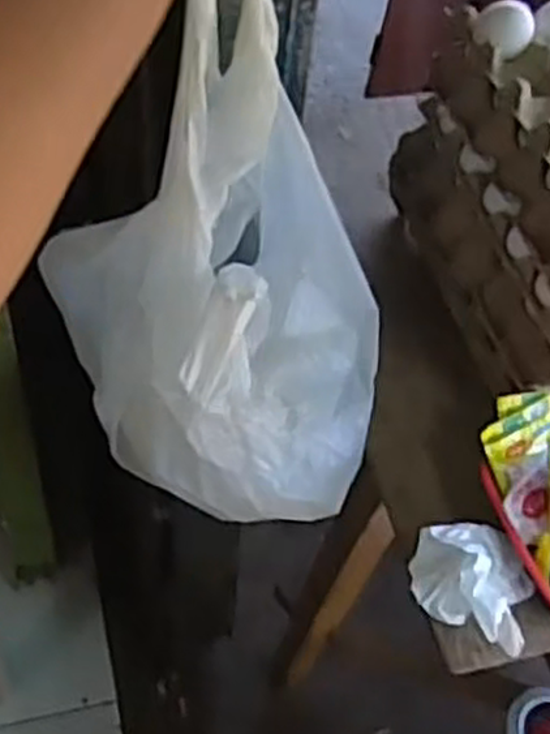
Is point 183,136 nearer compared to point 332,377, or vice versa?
point 183,136

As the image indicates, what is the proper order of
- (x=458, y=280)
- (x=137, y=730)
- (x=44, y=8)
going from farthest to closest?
(x=137, y=730) → (x=458, y=280) → (x=44, y=8)

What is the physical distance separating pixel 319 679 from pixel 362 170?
2.786ft

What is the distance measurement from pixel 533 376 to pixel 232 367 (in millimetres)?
244

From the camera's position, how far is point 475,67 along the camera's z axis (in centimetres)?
71.8

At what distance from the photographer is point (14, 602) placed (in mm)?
1396

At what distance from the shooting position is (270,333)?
699 mm

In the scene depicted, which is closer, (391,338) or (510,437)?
(510,437)

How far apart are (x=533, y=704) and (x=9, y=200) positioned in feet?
2.001

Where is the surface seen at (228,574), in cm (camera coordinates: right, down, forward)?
(-6.7, 29.1, 133.8)

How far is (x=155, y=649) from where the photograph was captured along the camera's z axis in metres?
1.463

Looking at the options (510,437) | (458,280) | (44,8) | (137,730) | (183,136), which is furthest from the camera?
(137,730)

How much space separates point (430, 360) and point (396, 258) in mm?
111

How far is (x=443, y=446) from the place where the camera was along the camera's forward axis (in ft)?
2.405

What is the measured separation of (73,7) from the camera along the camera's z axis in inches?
10.37

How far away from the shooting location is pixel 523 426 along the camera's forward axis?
0.680 metres

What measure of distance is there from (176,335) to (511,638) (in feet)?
0.965

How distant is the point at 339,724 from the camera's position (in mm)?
1454

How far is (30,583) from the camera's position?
1415mm

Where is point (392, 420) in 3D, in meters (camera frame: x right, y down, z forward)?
(0.092, 0.041, 0.742)

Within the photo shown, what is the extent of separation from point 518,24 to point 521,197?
13.2 centimetres

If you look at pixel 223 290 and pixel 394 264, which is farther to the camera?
pixel 394 264

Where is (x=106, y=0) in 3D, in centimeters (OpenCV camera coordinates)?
(-5.1, -11.0, 27.2)
